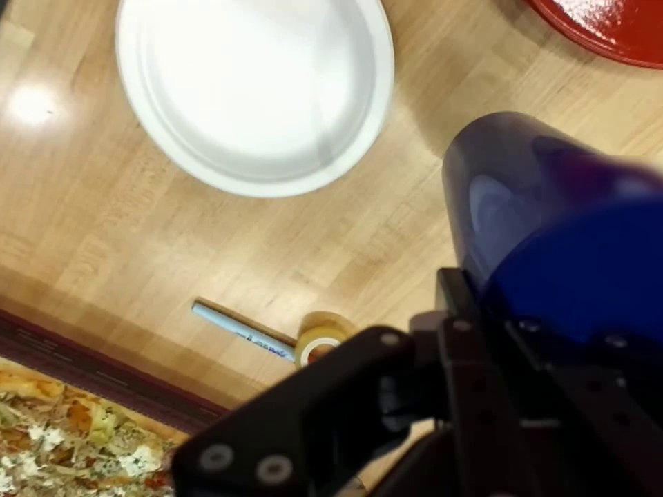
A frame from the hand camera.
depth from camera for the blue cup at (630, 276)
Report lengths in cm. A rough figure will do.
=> 18
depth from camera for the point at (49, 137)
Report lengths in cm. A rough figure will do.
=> 34
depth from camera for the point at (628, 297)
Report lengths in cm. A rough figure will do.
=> 18
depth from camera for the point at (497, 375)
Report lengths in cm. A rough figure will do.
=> 10
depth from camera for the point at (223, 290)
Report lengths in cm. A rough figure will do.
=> 39
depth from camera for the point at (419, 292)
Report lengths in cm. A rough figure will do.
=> 38
